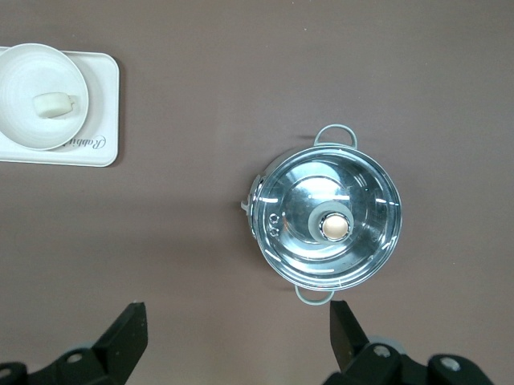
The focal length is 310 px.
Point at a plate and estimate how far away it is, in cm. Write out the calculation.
Position in the image: (34, 70)
Endpoints: (44, 45), (44, 149)
Apparent size = 149 - 45 = 104 px
True size ≈ 20.0 cm
Depth = focal length × true size / apparent size = 310 × 20.0 / 104 = 59.6 cm
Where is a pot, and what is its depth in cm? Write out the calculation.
Position in the image: (322, 208)
Endpoints: (264, 257), (387, 175)
Apparent size = √((387 - 264)² + (257 - 175)²) = 148 px
True size ≈ 24.1 cm
Depth = focal length × true size / apparent size = 310 × 24.1 / 148 = 50.5 cm
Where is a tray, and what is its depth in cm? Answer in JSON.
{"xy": [93, 147], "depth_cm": 62.0}
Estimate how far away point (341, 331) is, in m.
0.12
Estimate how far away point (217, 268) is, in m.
0.65
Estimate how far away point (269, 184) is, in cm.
52.7
